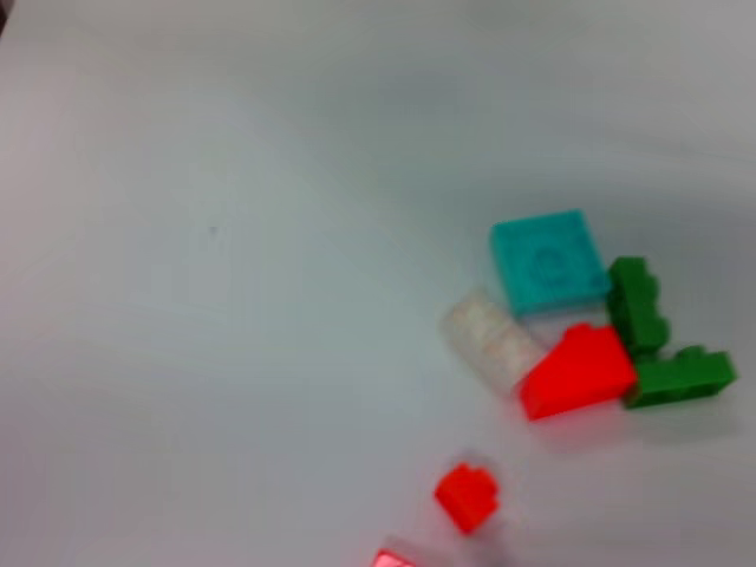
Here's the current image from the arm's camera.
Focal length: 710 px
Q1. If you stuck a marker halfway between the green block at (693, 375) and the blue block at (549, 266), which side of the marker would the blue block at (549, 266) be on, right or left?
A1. Left.

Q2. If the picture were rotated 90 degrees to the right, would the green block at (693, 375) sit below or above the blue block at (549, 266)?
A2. Below.

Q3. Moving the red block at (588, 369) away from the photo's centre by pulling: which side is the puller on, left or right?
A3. Right.

